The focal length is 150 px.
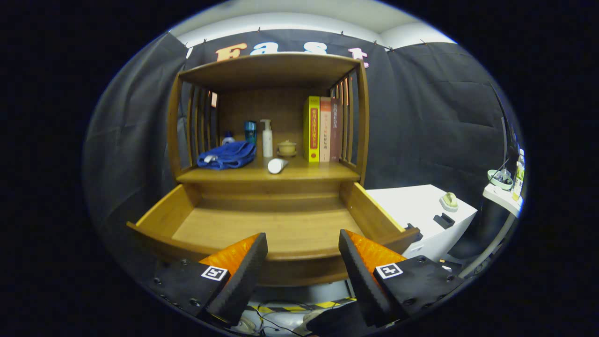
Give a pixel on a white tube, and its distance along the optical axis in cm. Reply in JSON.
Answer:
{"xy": [277, 165], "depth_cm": 40.6}

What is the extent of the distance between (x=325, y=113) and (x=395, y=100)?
35.29 inches

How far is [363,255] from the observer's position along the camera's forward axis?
0.092 m

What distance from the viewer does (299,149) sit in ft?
2.385

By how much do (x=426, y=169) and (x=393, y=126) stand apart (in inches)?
19.59

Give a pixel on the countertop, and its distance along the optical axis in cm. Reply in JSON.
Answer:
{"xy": [309, 174], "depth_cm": 41.9}

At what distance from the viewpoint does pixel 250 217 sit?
15.90 inches

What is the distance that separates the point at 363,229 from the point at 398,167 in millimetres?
1054

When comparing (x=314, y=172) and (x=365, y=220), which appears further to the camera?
(x=314, y=172)

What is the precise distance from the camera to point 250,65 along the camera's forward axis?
33.3 cm

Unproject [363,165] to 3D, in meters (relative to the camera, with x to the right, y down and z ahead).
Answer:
(0.160, -0.027, 0.386)

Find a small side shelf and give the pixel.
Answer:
(503, 194)

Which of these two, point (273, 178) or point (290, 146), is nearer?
point (273, 178)

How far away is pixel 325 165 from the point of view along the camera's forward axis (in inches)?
20.27

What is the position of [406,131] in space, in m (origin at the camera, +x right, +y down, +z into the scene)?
(0.863, -0.412, 1.025)

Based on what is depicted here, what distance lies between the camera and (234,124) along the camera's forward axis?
0.655 metres

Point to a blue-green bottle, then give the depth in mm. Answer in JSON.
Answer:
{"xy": [250, 132], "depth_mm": 623}

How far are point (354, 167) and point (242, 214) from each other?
0.375m

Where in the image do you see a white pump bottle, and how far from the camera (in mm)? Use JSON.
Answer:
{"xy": [267, 137], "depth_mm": 657}

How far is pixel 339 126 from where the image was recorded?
53.2cm

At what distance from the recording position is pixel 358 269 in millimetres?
74

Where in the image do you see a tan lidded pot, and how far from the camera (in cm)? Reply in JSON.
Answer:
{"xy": [286, 148], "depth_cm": 64.0}

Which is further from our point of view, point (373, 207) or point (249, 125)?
point (249, 125)
